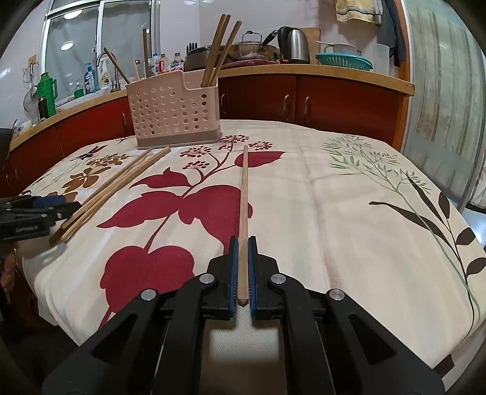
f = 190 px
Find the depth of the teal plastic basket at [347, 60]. 0.585 metres, roughly.
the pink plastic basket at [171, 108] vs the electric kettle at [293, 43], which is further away the electric kettle
